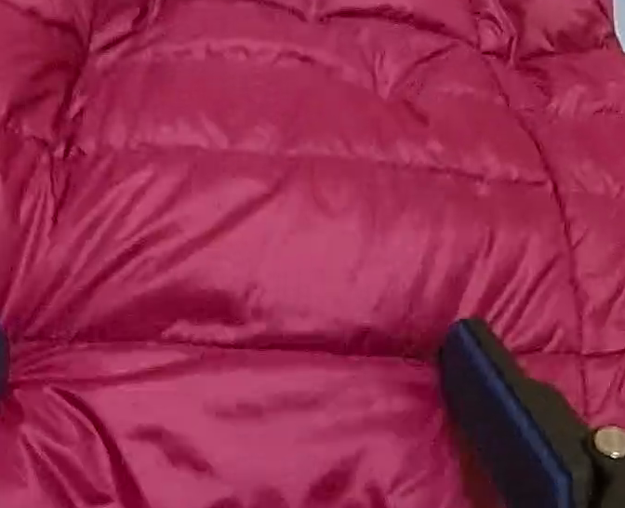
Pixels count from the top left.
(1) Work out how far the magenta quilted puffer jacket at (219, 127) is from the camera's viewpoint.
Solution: 13.6 cm.
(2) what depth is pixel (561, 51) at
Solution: 20.8 cm.
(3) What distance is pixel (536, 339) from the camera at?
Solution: 13.1 cm.
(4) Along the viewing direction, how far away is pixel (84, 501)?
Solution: 8.9 cm.
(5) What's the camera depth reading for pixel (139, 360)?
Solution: 10.6 cm.
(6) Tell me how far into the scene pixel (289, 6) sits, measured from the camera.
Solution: 18.3 cm.
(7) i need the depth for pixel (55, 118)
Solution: 12.8 cm.
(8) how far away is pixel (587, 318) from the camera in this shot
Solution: 13.6 cm.
